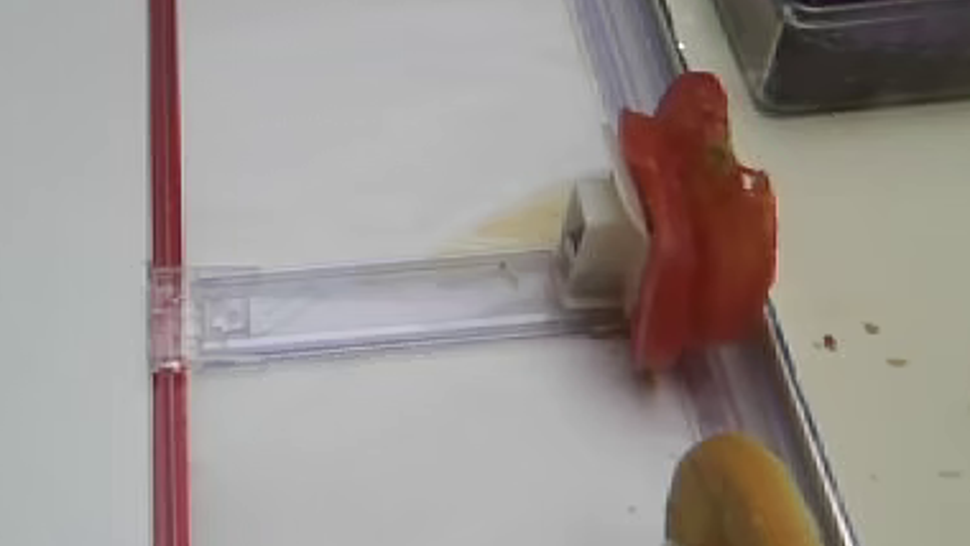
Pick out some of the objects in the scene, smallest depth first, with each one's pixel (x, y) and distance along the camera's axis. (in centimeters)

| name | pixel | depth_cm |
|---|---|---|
| red tomato slice | [731, 207] | 35.7 |
| red tomato slice | [659, 322] | 35.7 |

